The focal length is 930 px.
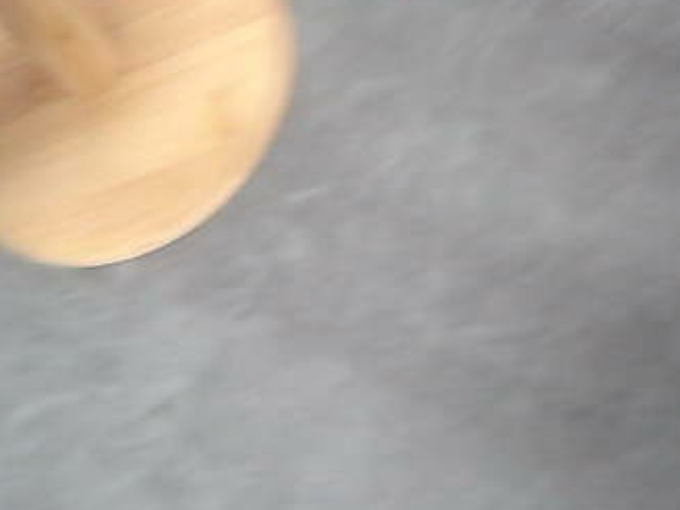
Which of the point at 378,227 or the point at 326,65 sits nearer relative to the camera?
the point at 378,227

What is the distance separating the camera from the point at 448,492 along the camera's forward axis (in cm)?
29.3

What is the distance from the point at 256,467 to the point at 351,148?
12.0cm

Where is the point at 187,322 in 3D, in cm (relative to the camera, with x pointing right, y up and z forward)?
(-5.5, -2.4, 33.9)

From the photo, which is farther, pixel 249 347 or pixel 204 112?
pixel 204 112

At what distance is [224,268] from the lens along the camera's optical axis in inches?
13.48

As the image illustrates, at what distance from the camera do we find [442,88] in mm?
345

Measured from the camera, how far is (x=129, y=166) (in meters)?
0.353

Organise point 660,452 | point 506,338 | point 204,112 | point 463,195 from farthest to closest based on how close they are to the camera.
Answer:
1. point 204,112
2. point 463,195
3. point 506,338
4. point 660,452

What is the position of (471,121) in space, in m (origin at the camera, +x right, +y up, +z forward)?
(0.046, 0.047, 0.337)

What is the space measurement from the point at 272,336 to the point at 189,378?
34 mm

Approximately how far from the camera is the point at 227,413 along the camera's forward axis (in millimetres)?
322

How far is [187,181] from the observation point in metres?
0.345

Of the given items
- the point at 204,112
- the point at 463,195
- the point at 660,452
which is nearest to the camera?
the point at 660,452

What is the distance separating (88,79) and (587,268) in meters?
0.194

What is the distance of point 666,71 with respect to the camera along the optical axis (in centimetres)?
32.4

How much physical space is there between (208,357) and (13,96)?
0.447 feet

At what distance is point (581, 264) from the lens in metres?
0.308

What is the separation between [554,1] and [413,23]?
2.00 inches

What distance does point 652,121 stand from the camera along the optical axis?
0.319 metres

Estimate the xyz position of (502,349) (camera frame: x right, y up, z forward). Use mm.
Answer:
(53, -31, 305)

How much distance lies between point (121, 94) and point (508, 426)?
0.628ft

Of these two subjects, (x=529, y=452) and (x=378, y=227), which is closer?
(x=529, y=452)
